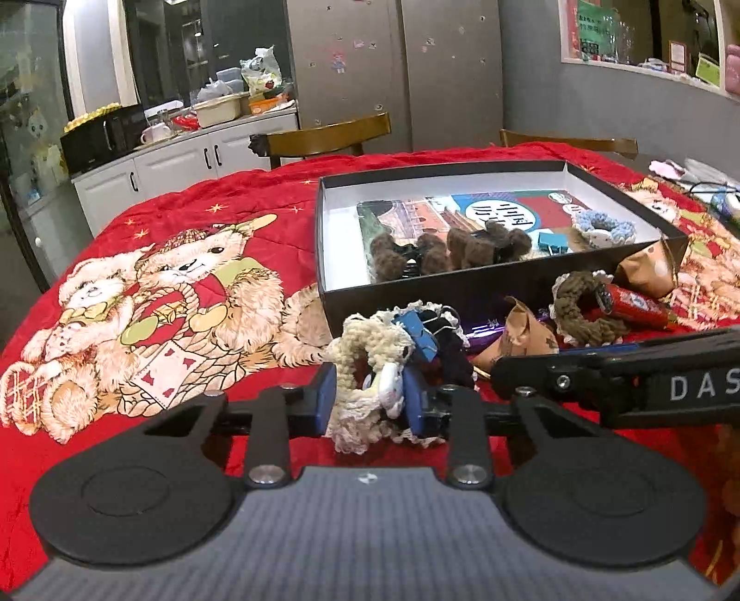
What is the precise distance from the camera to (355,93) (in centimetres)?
122.5

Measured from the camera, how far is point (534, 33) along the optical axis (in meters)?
1.04

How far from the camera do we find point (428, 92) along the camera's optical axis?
127.2 cm

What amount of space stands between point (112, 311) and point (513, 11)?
177.1cm

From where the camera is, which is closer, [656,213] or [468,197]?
[656,213]

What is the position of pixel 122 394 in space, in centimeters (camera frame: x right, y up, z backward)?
(-16.8, -7.0, -18.3)

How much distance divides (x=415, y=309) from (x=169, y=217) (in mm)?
422

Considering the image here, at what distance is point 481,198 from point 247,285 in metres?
0.26

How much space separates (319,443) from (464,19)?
63.44 inches

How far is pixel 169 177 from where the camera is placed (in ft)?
5.00

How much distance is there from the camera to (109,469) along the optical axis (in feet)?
0.16

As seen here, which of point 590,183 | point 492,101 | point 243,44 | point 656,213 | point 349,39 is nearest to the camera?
point 656,213

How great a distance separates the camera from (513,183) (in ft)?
1.25

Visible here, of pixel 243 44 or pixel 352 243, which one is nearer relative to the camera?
pixel 352 243

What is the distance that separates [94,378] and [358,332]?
0.698 ft

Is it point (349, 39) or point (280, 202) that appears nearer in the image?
point (280, 202)

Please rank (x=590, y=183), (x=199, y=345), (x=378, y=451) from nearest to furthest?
(x=378, y=451) → (x=199, y=345) → (x=590, y=183)

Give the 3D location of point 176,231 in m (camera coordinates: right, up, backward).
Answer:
(-0.254, 0.078, -0.399)

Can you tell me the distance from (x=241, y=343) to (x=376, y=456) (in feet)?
0.40

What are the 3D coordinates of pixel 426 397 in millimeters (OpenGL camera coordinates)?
(18, -34, -105)

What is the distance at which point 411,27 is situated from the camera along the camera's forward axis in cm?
109.9

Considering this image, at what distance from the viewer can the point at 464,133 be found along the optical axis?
1402 mm

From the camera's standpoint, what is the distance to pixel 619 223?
26.2 cm
